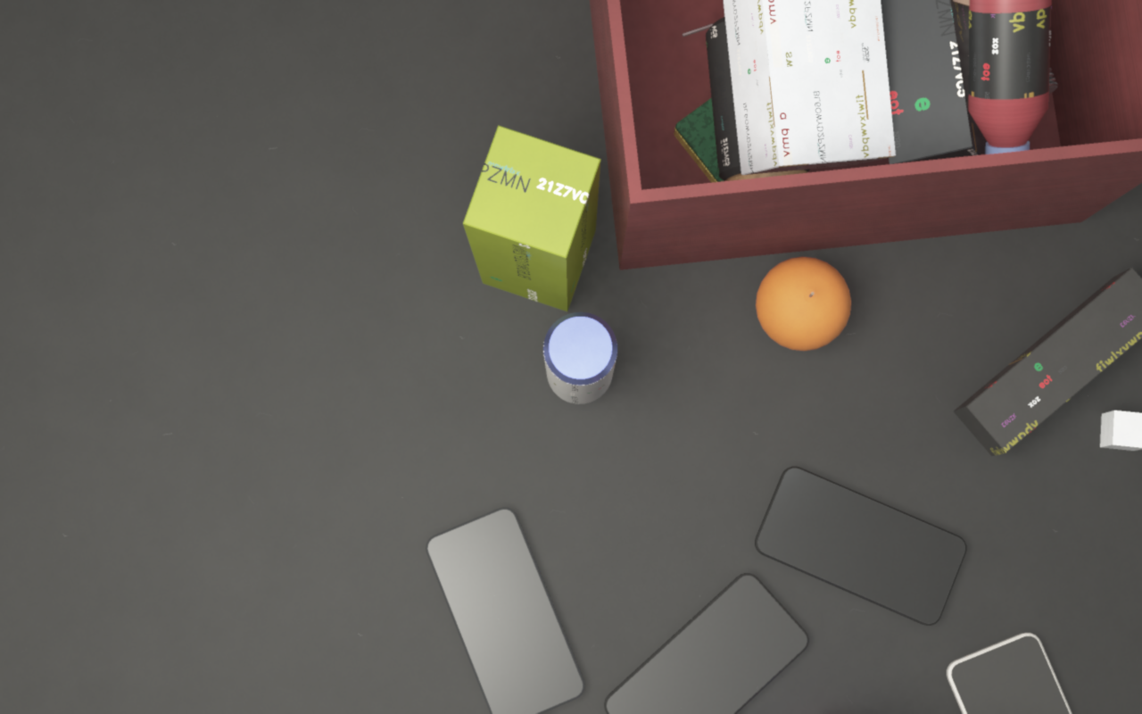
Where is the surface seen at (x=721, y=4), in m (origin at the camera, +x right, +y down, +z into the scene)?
(0.125, -0.294, 1.181)

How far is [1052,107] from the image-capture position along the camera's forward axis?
1168 millimetres

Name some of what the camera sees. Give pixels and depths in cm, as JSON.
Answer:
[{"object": "can", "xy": [580, 357], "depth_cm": 100.7}, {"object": "bottle", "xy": [1008, 70], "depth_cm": 96.3}]

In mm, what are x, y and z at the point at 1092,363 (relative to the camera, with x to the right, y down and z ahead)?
(406, 5, 1101)

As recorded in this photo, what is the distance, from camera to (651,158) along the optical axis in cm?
116.2

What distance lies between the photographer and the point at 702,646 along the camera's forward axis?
3.616ft

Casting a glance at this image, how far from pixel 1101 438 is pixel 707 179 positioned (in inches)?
14.87

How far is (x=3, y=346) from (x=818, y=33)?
0.687 meters

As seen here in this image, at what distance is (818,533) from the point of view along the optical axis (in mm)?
1114

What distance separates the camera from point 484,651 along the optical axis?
43.38 inches

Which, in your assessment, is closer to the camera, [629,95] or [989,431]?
[629,95]

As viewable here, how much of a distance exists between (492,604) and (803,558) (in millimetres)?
247

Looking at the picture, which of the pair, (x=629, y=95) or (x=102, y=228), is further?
(x=102, y=228)

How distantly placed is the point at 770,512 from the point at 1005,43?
39.6 centimetres

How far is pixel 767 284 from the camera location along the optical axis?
1099 millimetres

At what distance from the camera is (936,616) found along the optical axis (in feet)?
3.626

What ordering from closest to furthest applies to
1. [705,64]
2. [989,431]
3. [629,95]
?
1. [629,95]
2. [989,431]
3. [705,64]

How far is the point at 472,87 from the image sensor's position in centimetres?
117.4
